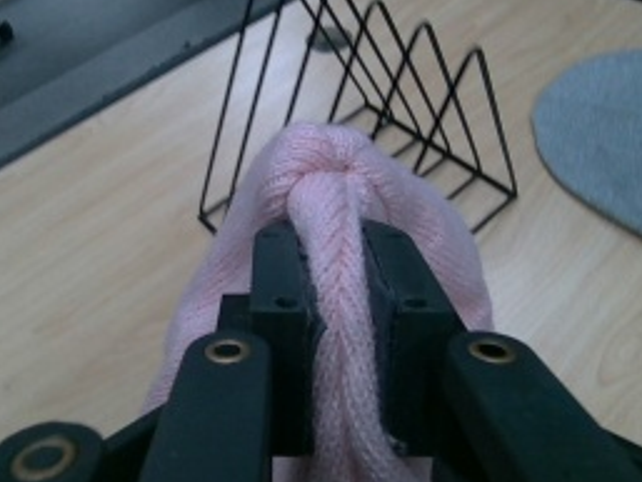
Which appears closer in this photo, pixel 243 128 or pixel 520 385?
pixel 520 385

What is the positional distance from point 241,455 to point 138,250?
38.3cm

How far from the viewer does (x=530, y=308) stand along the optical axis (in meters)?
0.372

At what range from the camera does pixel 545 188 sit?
1.419 feet

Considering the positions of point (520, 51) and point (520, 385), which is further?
point (520, 51)

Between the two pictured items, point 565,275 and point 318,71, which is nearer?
point 565,275

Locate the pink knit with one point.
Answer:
[330,173]

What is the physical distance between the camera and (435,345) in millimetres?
81

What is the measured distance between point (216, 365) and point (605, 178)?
429 millimetres

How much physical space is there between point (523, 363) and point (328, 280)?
3.4 cm

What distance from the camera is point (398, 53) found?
21.43 inches

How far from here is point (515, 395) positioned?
0.065m

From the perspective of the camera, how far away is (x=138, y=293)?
1.279 feet

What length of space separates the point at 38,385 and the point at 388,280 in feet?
1.125

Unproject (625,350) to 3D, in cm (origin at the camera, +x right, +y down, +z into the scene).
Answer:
(18.7, 6.8, 35.2)

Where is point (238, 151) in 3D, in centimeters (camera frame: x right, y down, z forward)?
(-7.4, -8.0, 47.5)

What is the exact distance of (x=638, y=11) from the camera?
1.855 feet

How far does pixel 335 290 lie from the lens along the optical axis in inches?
3.61
